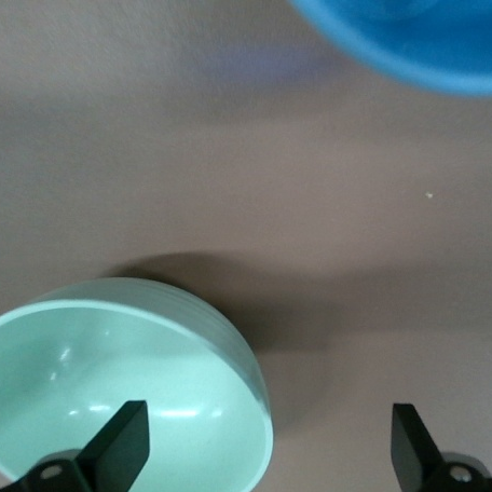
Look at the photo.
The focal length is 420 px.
### Compute the x-y correction (tool frame, no approach) needed to point the gripper at the blue cup near column 473, row 42.
Move 5.7 cm right and 12.4 cm up to align with the blue cup near column 473, row 42.

